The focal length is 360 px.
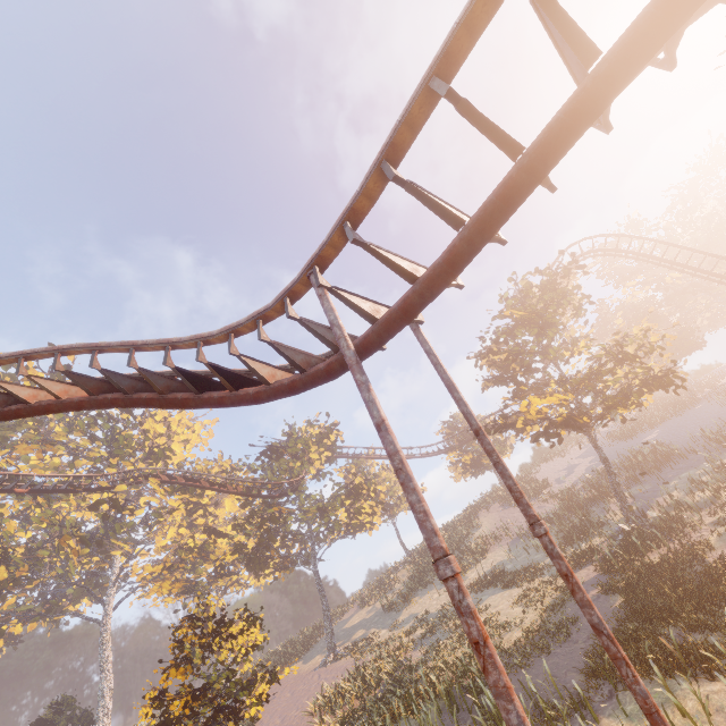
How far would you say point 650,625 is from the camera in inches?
464

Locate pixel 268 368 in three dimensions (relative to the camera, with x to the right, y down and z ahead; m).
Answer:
(-1.78, 0.10, 6.80)

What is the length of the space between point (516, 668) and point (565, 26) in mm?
18273

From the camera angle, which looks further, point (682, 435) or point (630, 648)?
point (682, 435)

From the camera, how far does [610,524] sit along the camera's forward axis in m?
23.6

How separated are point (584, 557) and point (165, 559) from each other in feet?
117

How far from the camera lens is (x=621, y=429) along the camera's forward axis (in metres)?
44.7

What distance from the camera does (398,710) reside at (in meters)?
15.4

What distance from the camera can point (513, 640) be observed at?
16.5 meters

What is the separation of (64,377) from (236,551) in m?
30.4

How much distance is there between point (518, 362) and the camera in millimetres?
25312

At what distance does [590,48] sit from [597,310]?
236 feet

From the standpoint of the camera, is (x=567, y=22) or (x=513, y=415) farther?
(x=513, y=415)

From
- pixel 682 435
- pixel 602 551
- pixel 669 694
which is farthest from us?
pixel 682 435

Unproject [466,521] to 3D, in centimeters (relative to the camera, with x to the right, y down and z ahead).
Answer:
(1309, 1996, 4578)

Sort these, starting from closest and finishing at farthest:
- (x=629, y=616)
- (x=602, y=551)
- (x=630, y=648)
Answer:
(x=630, y=648), (x=629, y=616), (x=602, y=551)

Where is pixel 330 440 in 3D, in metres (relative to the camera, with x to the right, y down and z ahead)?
(-3.51, 8.43, 39.38)

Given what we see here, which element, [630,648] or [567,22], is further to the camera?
[630,648]

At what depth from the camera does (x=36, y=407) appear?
8320 mm

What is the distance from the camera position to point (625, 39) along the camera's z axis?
3225 millimetres

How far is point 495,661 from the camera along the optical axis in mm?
2680

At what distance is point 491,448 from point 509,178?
3399 millimetres

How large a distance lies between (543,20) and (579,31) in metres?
0.33
